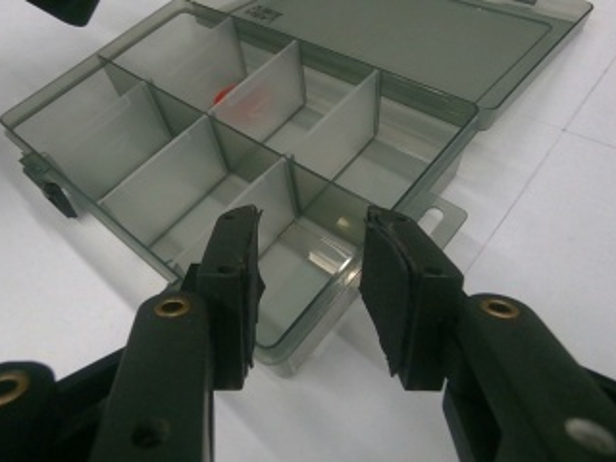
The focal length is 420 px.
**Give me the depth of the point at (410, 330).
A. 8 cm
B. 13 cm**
A. 8 cm

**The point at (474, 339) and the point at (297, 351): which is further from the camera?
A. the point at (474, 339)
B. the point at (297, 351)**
B. the point at (297, 351)

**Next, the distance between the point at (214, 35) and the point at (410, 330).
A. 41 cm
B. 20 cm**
B. 20 cm

